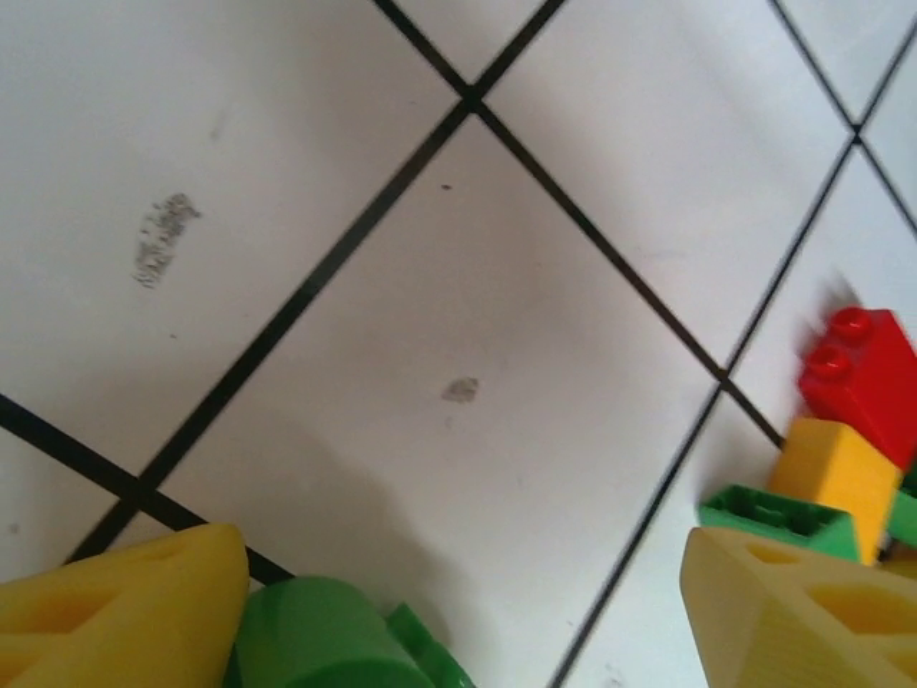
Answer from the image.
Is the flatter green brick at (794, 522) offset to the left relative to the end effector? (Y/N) N
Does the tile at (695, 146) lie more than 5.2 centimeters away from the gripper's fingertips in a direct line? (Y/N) Y
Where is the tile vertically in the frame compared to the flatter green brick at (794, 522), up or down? Up
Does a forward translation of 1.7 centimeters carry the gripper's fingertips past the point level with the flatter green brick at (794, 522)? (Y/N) N
